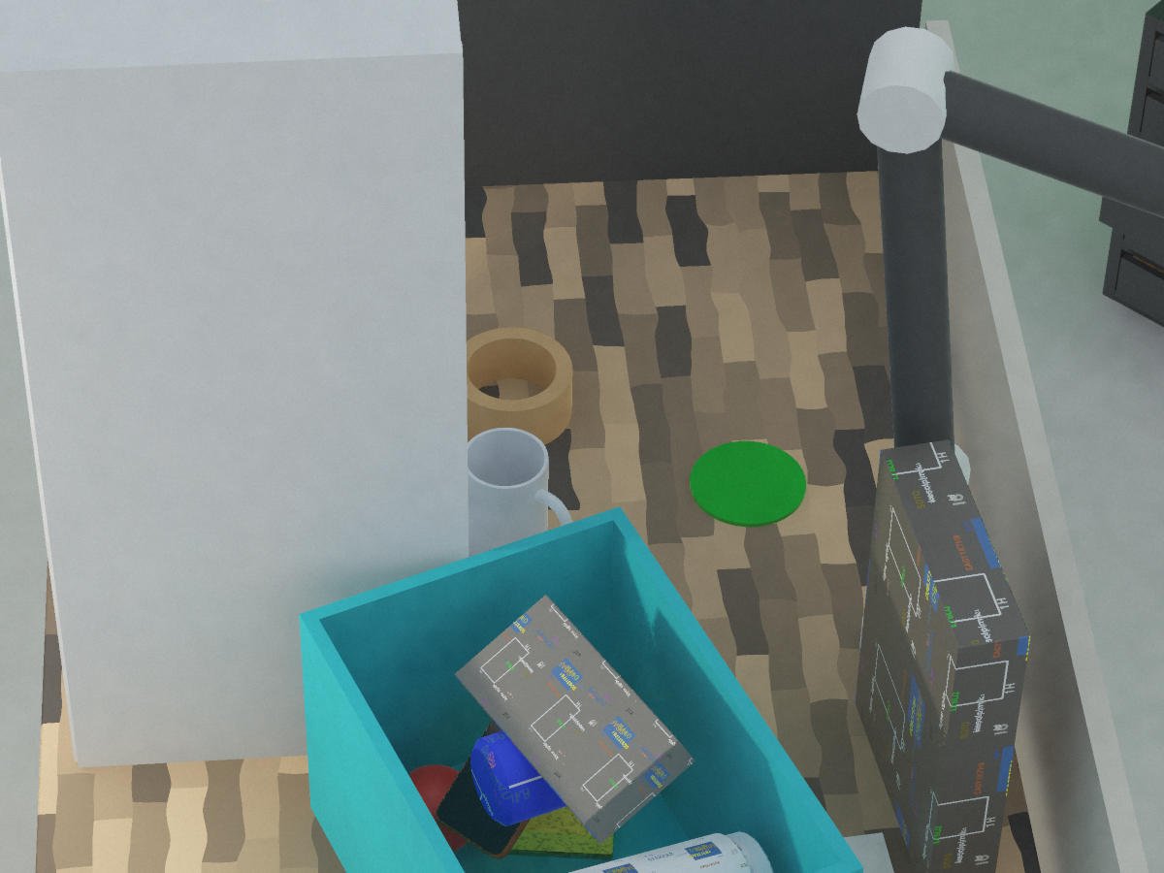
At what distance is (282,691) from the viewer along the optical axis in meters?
2.79

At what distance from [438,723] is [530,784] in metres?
0.20

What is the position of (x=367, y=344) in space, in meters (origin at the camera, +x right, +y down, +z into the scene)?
(-0.150, -0.064, 2.547)

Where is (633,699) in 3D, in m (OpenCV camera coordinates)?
(0.037, 0.188, 2.601)

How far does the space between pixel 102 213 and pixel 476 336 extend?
720mm

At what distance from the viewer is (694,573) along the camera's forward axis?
299.3 cm

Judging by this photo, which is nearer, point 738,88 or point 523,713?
point 523,713

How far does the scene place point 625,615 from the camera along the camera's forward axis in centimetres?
277.0

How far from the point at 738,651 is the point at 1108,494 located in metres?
1.46

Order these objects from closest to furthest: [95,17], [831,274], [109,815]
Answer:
[95,17]
[109,815]
[831,274]

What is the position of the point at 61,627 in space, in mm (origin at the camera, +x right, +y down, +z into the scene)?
(-388, 142, 2723)

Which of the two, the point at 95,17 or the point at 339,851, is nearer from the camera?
the point at 95,17

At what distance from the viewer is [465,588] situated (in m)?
2.70

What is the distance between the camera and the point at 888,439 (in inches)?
122.32

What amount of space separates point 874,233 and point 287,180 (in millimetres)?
975

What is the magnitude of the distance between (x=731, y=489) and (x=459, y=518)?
1.435 ft

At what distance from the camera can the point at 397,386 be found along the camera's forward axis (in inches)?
101.47

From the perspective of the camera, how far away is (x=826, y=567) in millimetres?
3000

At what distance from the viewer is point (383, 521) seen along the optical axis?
8.767 feet

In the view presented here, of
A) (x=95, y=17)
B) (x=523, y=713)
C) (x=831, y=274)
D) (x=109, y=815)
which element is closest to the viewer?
(x=95, y=17)

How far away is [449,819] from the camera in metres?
2.72

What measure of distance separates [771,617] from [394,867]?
472mm
